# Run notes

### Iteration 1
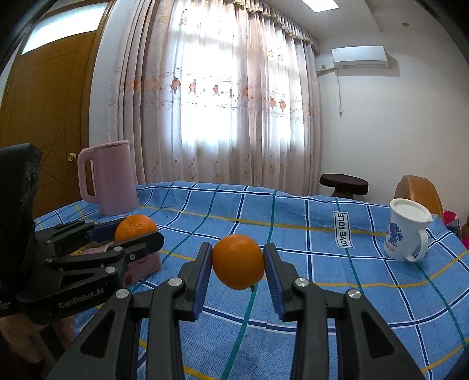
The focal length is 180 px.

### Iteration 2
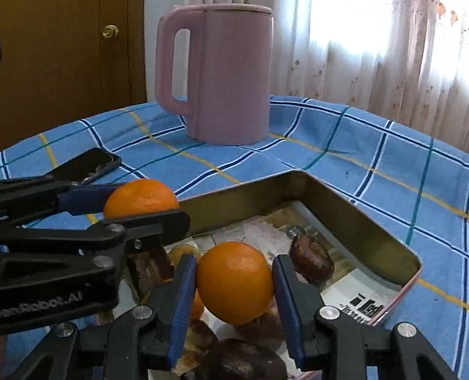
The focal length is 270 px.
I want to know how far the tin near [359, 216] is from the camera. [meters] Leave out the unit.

0.20

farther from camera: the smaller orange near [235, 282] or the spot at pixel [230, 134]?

spot at pixel [230, 134]

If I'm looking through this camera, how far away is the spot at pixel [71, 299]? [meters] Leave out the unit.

0.07

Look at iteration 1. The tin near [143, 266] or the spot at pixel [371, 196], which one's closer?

tin near [143, 266]

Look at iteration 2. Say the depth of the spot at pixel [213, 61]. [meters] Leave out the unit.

0.34

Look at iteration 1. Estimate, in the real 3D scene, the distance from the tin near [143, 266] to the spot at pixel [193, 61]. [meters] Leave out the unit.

1.40

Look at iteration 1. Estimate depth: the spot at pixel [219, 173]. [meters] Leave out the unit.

1.42

